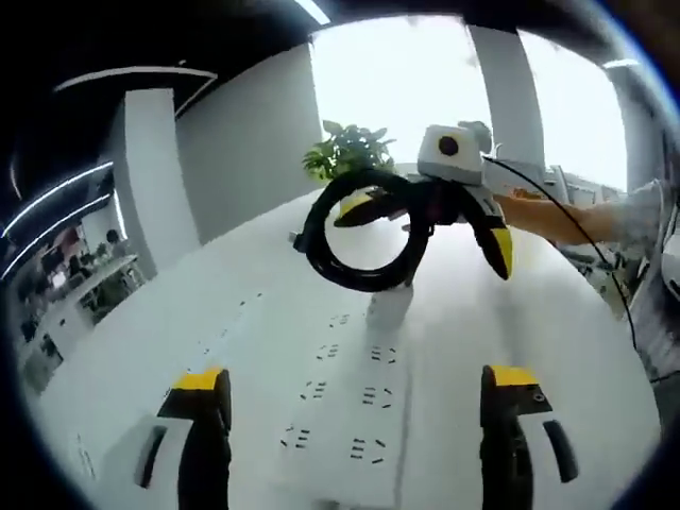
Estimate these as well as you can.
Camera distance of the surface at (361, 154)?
756 millimetres
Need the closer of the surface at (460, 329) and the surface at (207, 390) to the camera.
The surface at (207, 390)
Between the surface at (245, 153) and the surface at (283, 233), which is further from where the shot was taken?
The surface at (245, 153)
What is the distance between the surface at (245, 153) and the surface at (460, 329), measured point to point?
2710 millimetres
